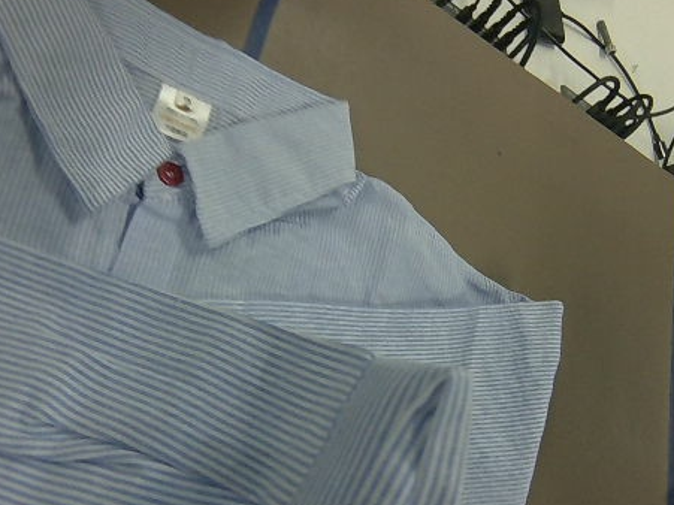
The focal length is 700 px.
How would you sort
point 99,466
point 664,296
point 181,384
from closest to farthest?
point 99,466 → point 181,384 → point 664,296

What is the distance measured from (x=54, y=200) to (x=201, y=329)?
0.08m

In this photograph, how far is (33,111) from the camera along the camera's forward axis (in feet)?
0.97

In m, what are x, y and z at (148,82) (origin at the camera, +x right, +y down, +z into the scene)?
(-0.089, -0.080, 0.335)

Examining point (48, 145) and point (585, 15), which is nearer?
point (48, 145)

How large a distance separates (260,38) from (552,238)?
0.24 m

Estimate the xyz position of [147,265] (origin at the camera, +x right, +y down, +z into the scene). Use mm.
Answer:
(-85, 6, 313)

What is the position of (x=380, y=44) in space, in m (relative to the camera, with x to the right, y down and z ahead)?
(0.027, -0.127, 0.429)

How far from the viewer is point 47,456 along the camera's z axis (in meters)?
0.27

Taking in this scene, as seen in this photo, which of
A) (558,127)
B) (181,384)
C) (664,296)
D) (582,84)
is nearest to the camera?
(181,384)

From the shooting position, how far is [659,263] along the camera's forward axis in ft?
1.83

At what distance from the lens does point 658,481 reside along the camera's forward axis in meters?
0.49

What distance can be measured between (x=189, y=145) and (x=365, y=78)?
131 millimetres

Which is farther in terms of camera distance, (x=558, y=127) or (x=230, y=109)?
(x=558, y=127)

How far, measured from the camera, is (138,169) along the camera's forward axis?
0.32 metres

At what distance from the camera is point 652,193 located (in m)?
0.57

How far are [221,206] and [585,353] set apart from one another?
0.29 m

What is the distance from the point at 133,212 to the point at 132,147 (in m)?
0.03

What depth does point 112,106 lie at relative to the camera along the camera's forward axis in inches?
12.59

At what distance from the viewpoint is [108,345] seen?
29.4 cm

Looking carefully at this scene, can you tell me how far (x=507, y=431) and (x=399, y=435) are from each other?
0.795 ft

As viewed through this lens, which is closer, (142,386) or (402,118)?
(142,386)

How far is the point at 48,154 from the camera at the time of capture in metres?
0.30
